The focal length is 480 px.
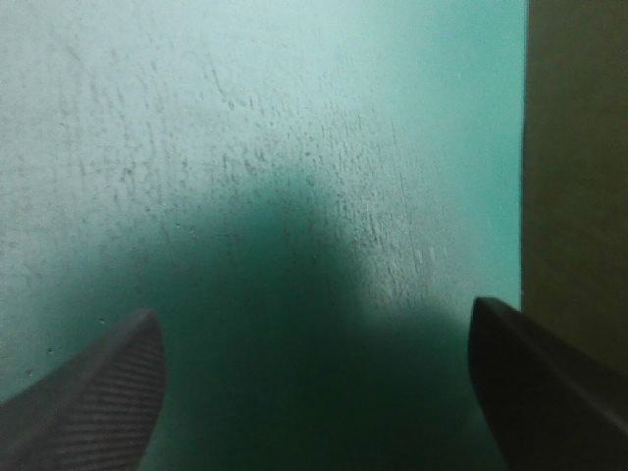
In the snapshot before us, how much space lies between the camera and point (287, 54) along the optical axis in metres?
0.42

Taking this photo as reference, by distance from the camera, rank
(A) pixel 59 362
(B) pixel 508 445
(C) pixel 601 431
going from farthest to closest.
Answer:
(A) pixel 59 362, (B) pixel 508 445, (C) pixel 601 431

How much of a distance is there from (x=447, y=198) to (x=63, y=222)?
35.8 centimetres

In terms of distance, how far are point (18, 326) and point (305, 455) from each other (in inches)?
7.88

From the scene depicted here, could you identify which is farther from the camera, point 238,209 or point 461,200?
point 461,200

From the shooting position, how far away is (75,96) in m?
0.31

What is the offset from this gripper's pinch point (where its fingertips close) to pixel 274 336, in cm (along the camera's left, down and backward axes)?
(2.7, 5.7, -22.5)

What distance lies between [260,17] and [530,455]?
1.299ft

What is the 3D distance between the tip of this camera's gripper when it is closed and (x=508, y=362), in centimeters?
4.4

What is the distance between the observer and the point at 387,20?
1.709ft

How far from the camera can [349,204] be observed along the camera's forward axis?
420 mm

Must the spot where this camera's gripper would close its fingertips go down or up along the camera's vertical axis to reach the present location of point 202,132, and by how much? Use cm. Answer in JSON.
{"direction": "up", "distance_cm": 8.9}

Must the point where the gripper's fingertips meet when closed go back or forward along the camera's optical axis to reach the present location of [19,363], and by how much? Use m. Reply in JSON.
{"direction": "forward", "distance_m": 0.135}

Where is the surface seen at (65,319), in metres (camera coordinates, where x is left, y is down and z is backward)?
(0.136, 0.060, -0.272)

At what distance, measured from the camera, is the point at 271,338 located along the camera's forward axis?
0.34m

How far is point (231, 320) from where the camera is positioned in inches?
12.95

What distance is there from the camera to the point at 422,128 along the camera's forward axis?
1.666 feet

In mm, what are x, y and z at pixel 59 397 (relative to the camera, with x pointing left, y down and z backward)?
(41, 30, -80)

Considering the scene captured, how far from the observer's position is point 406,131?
491 mm

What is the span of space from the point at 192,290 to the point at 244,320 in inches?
1.67

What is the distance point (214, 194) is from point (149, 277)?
0.07 meters

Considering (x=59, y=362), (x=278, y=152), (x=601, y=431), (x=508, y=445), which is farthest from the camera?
(x=278, y=152)

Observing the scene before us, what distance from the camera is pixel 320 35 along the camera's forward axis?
0.46m

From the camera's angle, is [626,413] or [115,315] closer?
[626,413]

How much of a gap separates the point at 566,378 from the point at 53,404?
0.271 feet

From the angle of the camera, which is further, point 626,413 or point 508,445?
point 508,445

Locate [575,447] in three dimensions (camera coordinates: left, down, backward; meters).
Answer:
(-0.041, 0.037, -0.076)
